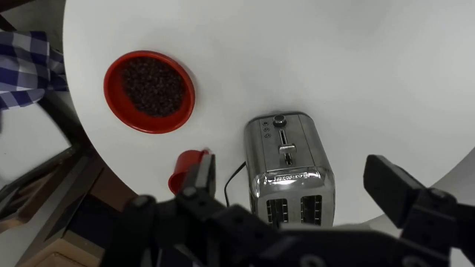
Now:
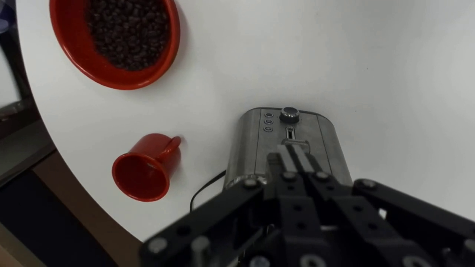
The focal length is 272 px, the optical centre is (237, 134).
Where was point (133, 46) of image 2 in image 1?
[163, 102]
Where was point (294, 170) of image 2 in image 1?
on the gripper
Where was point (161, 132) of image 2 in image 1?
[192, 148]
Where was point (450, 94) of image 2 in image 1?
[383, 79]
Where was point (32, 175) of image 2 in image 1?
[94, 198]
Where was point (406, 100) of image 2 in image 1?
[355, 90]
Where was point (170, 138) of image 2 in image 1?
[200, 151]
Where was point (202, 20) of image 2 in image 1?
[204, 73]
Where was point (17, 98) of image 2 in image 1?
[69, 145]
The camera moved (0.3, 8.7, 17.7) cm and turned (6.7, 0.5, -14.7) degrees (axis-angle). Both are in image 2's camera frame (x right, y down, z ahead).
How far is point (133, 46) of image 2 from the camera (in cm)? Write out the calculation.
In image 1: (163, 102)
Lens distortion: small
Without the rotation = (163, 102) rotated by (-6.7, -0.5, 14.7) degrees = (168, 116)
Disparity in y = 116 - 46 = 70 px
Pixels from centre = 116 - 134 = -18 px
Depth = (focal length * move down - pixels from centre * move ahead) / disparity = (272 * 8.7 - (-18) * 17.7) / 70 = (2366.4 - (-318.6)) / 70 = 2685 / 70 = 38.4 cm
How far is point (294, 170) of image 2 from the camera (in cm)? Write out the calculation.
In image 1: it moves with the camera, so can't triangulate
Estimated depth ~ 13.9 cm
